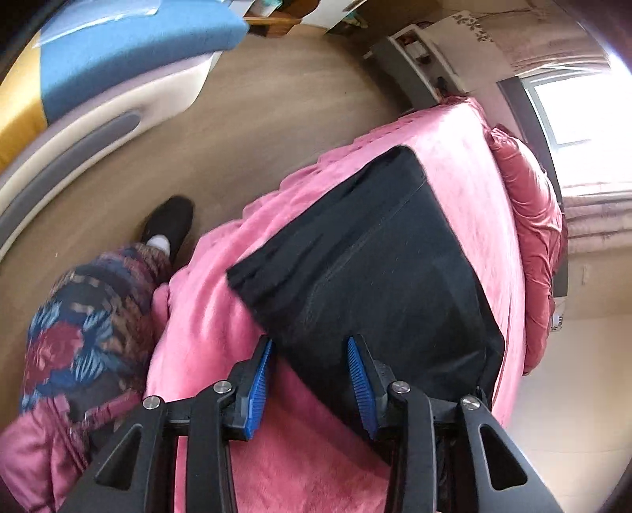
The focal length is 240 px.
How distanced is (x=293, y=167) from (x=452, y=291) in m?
0.674

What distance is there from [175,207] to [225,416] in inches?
21.02

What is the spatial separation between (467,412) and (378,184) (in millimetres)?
145

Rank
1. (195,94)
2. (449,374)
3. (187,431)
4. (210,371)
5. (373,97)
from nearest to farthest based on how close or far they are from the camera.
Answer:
(187,431)
(210,371)
(449,374)
(195,94)
(373,97)

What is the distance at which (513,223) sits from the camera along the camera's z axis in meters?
0.760

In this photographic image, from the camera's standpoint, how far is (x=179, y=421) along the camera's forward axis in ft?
0.201

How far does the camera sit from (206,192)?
559 millimetres

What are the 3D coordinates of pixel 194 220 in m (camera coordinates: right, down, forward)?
(-0.293, -0.138, 0.539)

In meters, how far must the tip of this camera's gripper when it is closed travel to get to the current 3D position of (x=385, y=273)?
0.059

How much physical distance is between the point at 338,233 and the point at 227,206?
542 mm

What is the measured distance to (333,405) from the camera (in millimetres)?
117

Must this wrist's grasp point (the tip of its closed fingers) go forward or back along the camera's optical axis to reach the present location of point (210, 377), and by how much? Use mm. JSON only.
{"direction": "back", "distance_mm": 31}

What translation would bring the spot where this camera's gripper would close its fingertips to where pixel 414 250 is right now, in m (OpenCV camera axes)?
(0.073, -0.053, 0.032)

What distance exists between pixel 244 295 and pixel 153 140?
0.632m

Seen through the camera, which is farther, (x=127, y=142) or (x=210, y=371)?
(x=127, y=142)

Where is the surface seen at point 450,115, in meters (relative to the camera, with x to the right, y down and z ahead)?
(0.362, -0.425, 0.461)

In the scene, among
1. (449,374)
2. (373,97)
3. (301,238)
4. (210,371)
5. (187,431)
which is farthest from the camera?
(373,97)

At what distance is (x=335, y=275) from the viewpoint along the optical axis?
12.5 centimetres

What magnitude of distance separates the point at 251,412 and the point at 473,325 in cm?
23.1

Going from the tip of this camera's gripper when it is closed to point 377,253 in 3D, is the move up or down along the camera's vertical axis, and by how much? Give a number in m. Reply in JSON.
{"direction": "up", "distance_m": 0.048}

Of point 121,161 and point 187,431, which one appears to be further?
point 121,161

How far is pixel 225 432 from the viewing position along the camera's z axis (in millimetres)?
62

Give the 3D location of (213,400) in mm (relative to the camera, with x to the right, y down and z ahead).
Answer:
(-32, 41, 68)

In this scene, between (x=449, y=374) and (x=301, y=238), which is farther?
(x=449, y=374)

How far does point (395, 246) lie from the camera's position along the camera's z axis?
0.153 meters

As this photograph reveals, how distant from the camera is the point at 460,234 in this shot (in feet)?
0.912

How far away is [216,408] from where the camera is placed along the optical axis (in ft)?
0.209
